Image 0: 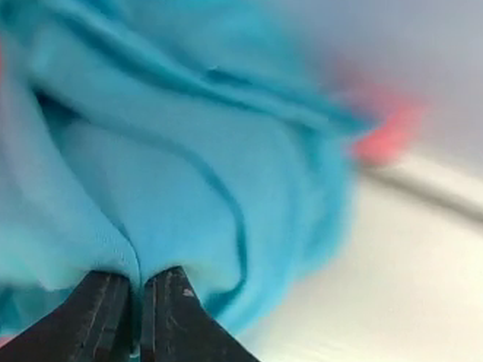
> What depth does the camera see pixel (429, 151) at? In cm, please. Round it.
approximately 33 centimetres
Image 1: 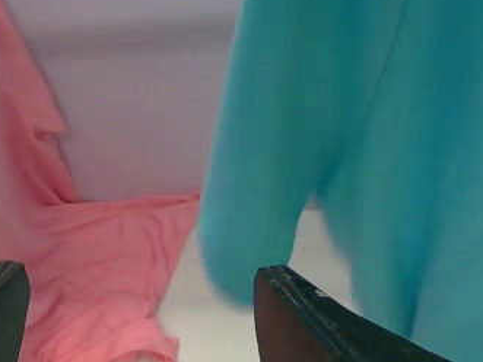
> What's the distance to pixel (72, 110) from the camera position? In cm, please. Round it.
approximately 66 centimetres
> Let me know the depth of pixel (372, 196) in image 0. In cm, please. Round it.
approximately 30 centimetres
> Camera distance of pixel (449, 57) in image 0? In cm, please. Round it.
approximately 26 centimetres
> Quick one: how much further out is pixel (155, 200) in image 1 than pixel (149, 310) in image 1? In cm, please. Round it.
approximately 13 centimetres
